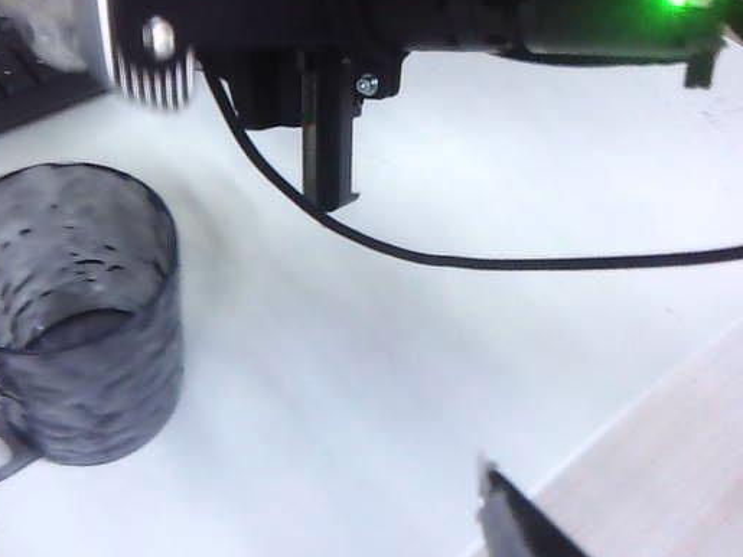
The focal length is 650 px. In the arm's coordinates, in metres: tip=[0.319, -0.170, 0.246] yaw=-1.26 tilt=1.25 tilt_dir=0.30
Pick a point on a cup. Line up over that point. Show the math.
Cup: pixel (58, 309)
Going straight down, the gripper lands: below the picture
Error right in the picture ≈ -0.091 m
Error up in the picture ≈ 0.138 m
Picture right, in the arm's axes = (cos(yaw), sin(yaw)) = (cos(-1.26), sin(-1.26)) = (0.306, -0.952)
Picture up, in the arm's axes = (-sin(yaw), cos(yaw)) = (0.952, 0.306)
Move = error right × picture right + error up × picture up = -0.091 × (0.306, -0.952) + 0.138 × (0.952, 0.306) = (0.104, 0.129) m
Goal = tip + move = (0.319, -0.170) + (0.104, 0.129) = (0.423, -0.041) m
Length of the move = √(0.104² + 0.129²) = 0.166 m
Lined up to begin with (within 0.02 m)? 0.166 ≥ 0.02, so no
